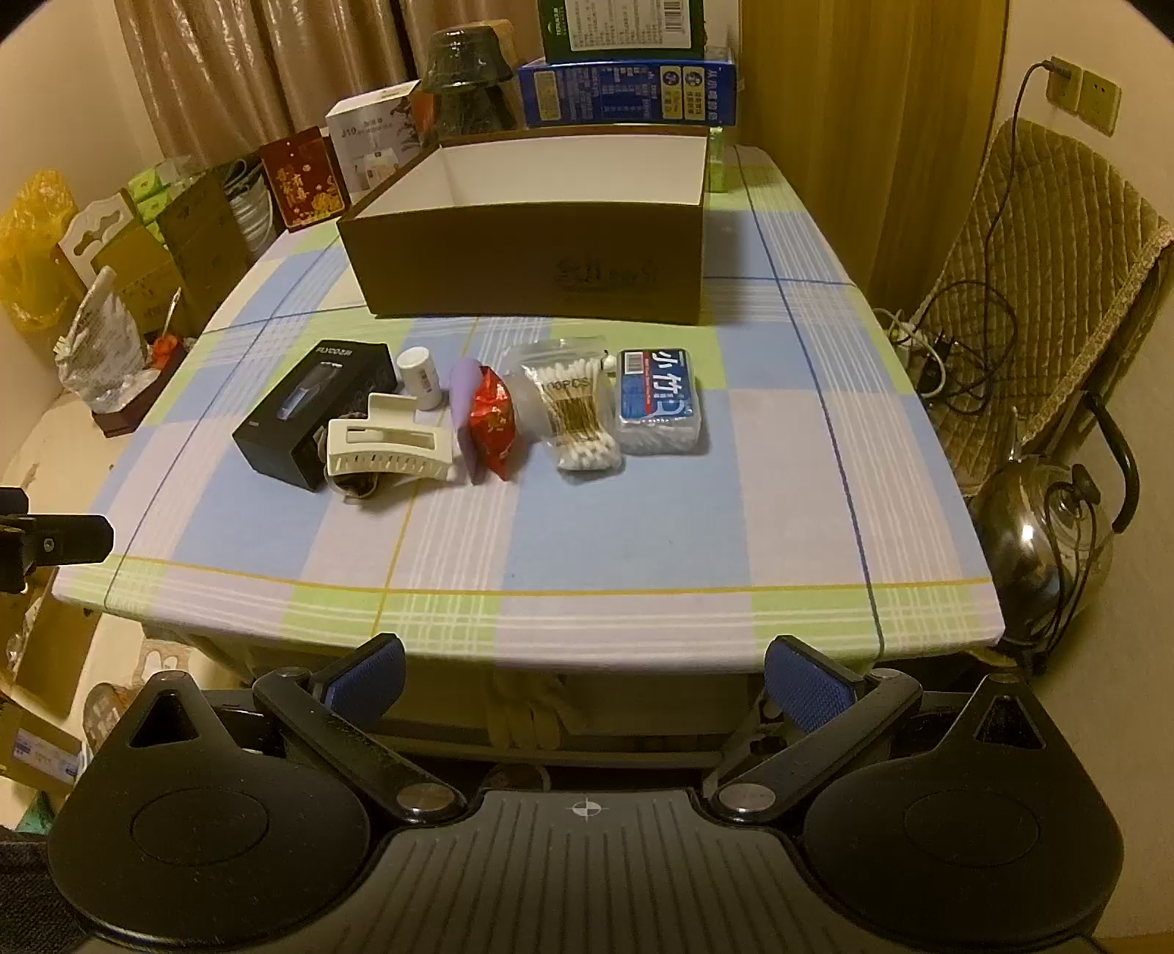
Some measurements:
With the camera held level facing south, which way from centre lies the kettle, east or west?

West

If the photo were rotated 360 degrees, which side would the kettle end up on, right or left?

Right

